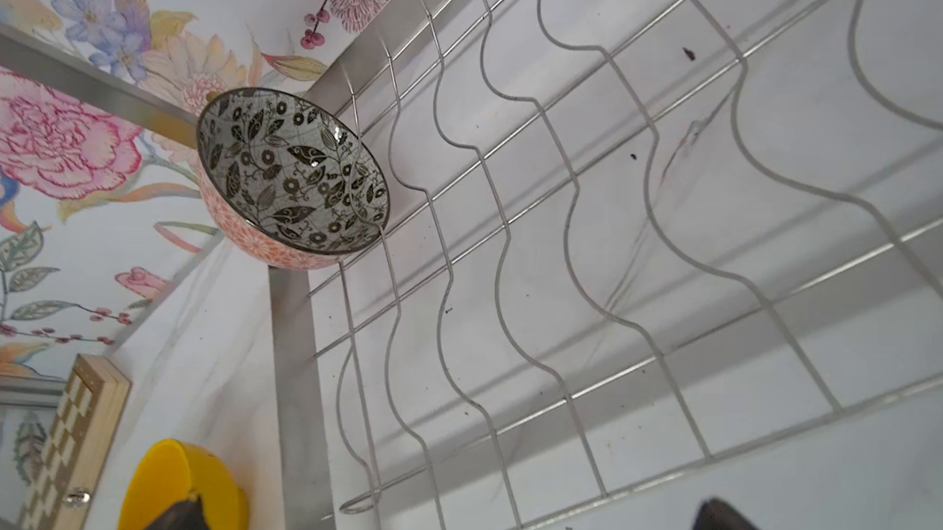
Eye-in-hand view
> If an object at the centre and the dish rack @ <757, 102> were listed from right to left, would the dish rack @ <757, 102> be listed after or before the centre object?
before
> If this image were split down the middle into two tiles, which tile would hold the patterned bowl @ <294, 198>, right or left?
left
